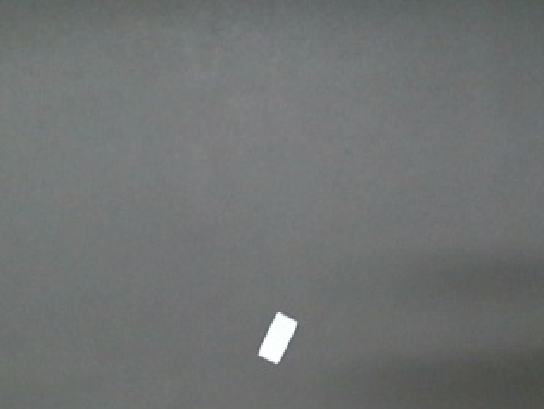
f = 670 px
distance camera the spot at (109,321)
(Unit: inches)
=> The spot at (109,321) is at a depth of 20.6 inches.
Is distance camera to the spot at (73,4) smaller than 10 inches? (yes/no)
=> No.
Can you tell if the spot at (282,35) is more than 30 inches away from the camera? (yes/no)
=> No.
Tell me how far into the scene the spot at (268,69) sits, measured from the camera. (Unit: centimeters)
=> The estimated depth of the spot at (268,69) from the camera is 48.6 centimeters.
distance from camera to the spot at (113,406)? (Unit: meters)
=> Along the camera's viewing axis, the spot at (113,406) is 0.529 meters out.
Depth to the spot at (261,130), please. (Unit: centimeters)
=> Looking through the camera, the spot at (261,130) is about 49.0 centimeters away.
